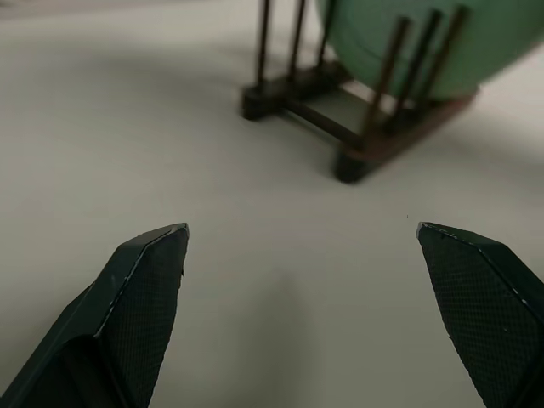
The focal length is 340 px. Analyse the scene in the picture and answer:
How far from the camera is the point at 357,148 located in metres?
0.21

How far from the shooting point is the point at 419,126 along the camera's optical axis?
255 mm

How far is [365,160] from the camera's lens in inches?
8.34

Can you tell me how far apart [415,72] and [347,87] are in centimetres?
12.6

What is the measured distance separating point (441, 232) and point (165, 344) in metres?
0.08

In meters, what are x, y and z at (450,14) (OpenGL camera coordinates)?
(0.107, 0.115, -0.197)

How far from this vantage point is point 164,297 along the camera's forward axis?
0.08 metres

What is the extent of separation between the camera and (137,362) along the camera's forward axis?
6.7cm

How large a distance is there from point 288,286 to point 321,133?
14.8 cm

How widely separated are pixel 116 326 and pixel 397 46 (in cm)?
18.0

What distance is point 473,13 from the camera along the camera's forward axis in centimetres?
19.4

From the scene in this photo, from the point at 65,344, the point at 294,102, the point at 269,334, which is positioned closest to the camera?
the point at 65,344

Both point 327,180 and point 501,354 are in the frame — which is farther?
point 327,180

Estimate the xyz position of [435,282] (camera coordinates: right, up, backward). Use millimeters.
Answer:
(46, -22, -94)

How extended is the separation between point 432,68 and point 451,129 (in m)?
0.10

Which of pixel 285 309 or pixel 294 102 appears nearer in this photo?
pixel 285 309

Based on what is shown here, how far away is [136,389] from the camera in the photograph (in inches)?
2.59

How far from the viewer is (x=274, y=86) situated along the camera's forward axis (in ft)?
0.86

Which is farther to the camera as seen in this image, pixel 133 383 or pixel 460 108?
pixel 460 108

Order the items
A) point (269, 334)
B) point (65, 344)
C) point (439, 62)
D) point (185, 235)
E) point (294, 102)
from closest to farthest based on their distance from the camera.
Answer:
point (65, 344)
point (185, 235)
point (269, 334)
point (439, 62)
point (294, 102)

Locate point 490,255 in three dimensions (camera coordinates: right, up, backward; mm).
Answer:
(47, -11, -72)

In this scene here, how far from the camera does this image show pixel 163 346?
0.08 m
